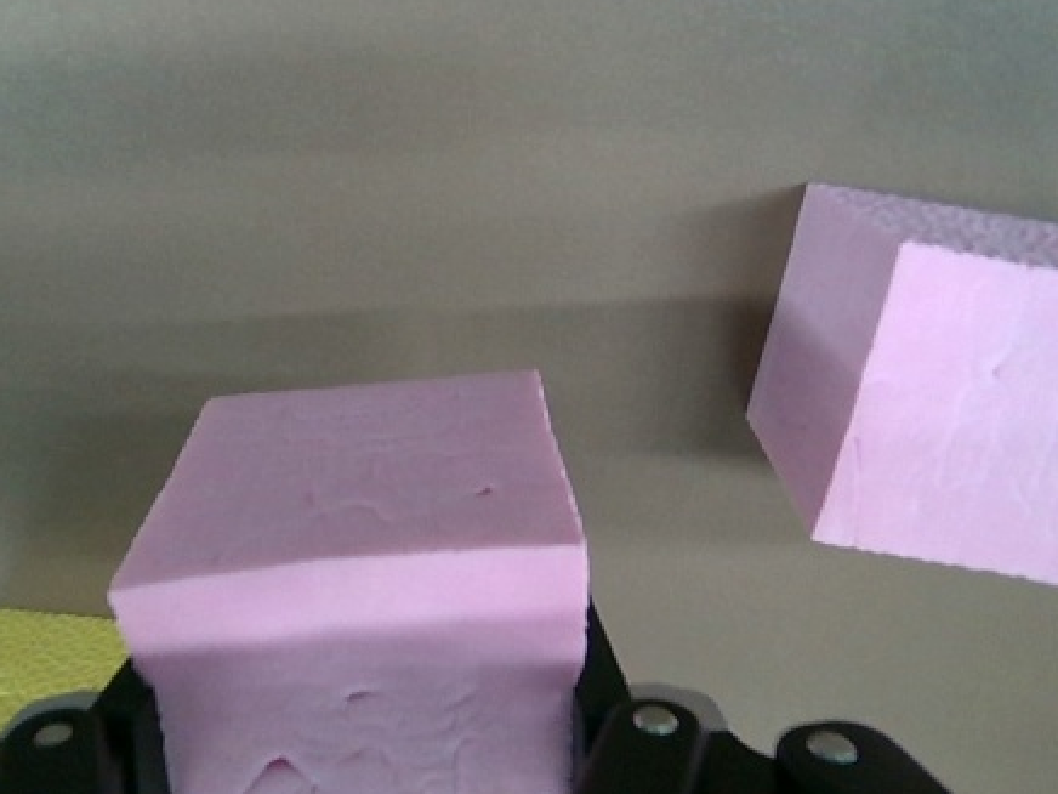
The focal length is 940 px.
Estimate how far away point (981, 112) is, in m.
0.217
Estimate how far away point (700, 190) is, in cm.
22.7
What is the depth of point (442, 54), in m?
0.223
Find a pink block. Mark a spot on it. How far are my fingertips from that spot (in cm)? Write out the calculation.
Where the fingertips would meet: pixel (380, 629), depth ~ 16.4 cm
Pink block: pixel (348, 598), depth ~ 11.7 cm
Ahead = object depth - fingertip depth = 11.7 - 16.4 = -4.7 cm
Right of the fingertips ~ -0.1 cm
Down from the fingertips ~ -2.1 cm
Straight-line distance = sqrt(ahead**2 + right**2 + down**2) = sqrt((-4.7)**2 + (-0.1)**2 + (-2.1)**2) = 5.1 cm
